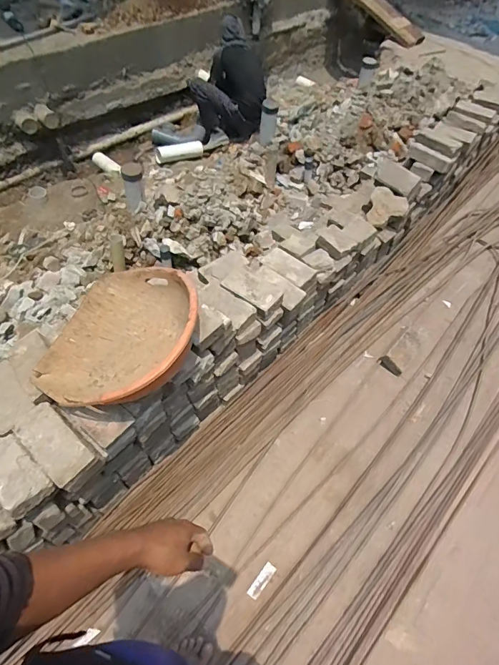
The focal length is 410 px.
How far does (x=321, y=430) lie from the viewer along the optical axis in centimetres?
154.7

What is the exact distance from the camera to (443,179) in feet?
6.550

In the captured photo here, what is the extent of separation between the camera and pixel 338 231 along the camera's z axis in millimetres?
1701

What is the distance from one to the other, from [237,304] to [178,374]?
0.366 meters

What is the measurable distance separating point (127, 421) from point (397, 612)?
98.4 cm

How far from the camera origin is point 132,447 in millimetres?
1185

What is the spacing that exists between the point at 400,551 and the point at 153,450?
34.03 inches

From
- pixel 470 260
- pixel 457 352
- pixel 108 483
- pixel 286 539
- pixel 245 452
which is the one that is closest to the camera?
pixel 108 483

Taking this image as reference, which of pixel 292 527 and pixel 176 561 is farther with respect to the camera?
pixel 292 527

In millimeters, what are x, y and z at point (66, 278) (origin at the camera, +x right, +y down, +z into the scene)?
(-846, -249, 1871)

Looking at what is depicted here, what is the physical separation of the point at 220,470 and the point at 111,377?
0.559 m

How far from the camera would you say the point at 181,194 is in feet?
7.007

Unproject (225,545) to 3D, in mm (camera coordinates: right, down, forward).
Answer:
(-77, 687, 1310)

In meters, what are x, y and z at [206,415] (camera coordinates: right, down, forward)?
(-0.161, 0.315, 1.534)

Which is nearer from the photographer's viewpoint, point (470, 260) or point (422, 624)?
point (422, 624)

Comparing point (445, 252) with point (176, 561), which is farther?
point (445, 252)

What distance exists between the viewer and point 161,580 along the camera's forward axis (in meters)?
1.224

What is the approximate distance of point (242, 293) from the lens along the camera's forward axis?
1375 millimetres

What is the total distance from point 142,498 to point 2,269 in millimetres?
1568

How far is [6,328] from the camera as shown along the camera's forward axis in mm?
1636

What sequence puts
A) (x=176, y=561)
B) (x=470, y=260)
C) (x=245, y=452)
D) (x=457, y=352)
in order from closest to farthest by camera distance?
(x=176, y=561) → (x=245, y=452) → (x=457, y=352) → (x=470, y=260)

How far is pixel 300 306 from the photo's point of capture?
1.564m

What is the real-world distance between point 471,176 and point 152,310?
2077 millimetres
